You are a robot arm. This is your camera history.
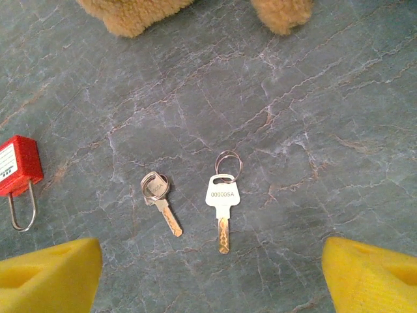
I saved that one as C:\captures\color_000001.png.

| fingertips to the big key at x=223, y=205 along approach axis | 0.074 meters |
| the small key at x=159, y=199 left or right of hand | left |
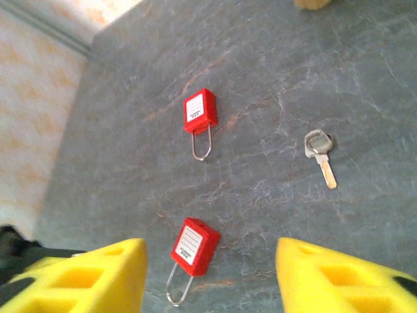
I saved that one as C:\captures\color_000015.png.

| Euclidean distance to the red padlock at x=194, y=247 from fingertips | 0.168 meters |
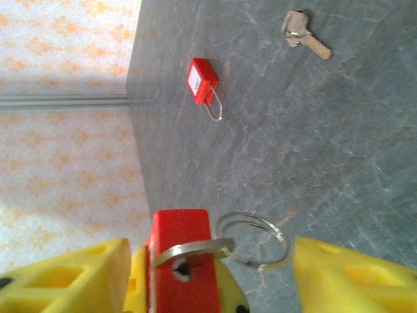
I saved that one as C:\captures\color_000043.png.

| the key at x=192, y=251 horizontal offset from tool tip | left by 0.006 meters |
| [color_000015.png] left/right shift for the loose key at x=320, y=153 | right by 0.092 meters |
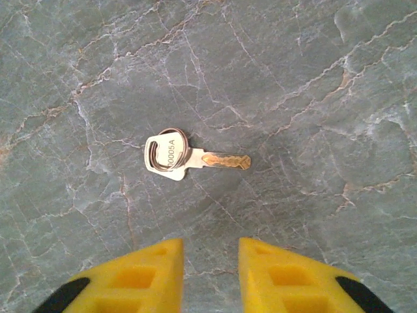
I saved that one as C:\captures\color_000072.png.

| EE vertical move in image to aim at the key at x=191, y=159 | up |
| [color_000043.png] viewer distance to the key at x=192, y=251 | 0.076 meters |
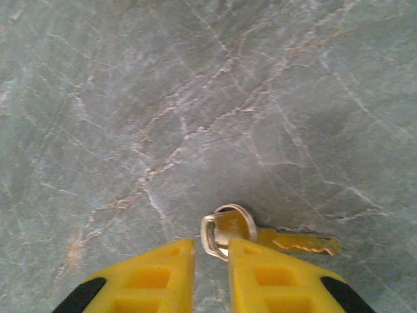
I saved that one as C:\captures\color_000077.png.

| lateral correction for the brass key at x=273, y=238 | right |
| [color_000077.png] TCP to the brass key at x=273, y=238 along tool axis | 0.006 meters |
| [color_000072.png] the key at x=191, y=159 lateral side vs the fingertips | left |
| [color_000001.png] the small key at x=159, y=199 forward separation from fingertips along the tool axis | 0.088 meters |
